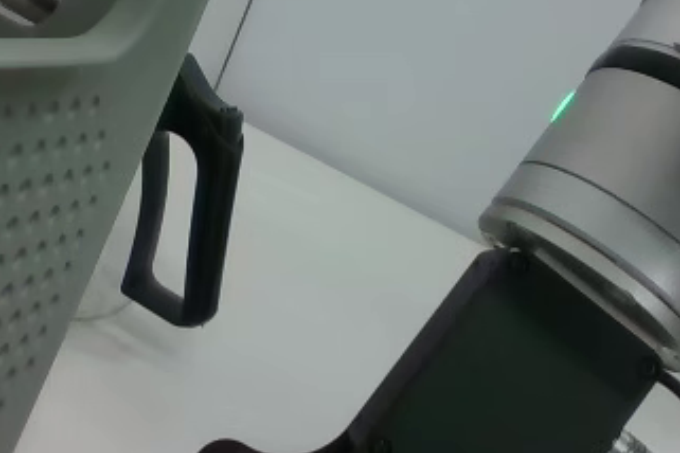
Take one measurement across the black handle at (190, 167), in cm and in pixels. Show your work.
Actual size ~ 10.1 cm
Edge pixels: (166, 320), (205, 79)
Size in the image = sqrt((205 - 166)**2 + (320 - 79)**2) = 244 px
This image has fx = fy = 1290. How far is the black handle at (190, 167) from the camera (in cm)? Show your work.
Depth = focal length * actual size / size in the image = 1290 * 10.1 / 244 = 53.4 cm
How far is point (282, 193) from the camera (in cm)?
85.1
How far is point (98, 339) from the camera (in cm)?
53.3
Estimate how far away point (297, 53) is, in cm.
99.3
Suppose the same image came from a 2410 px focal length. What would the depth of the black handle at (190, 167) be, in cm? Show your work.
Depth = focal length * actual size / size in the image = 2410 * 10.1 / 244 = 99.8 cm
